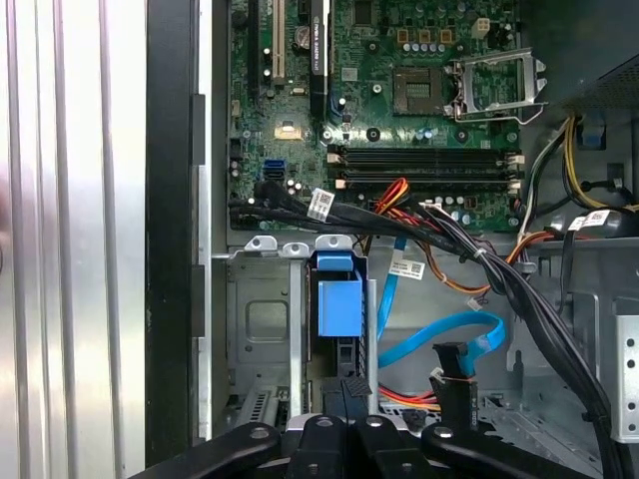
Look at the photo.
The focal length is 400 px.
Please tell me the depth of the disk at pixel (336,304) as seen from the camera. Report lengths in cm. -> approx. 18.8 centimetres
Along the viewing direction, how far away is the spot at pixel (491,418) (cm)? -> approx. 31.2 centimetres
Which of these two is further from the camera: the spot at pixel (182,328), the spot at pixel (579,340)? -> the spot at pixel (579,340)
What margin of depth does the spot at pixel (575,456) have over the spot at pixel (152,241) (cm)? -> approx. 8.2 centimetres
